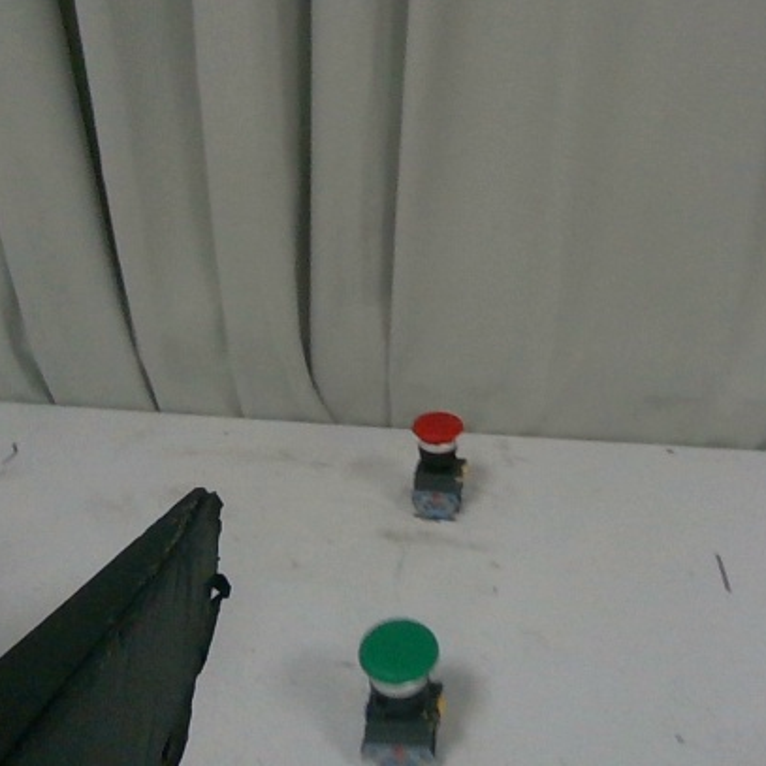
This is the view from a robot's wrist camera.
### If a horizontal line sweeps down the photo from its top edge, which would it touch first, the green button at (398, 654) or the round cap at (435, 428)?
The round cap.

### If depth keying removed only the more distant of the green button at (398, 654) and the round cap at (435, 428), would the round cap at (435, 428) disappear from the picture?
Yes.

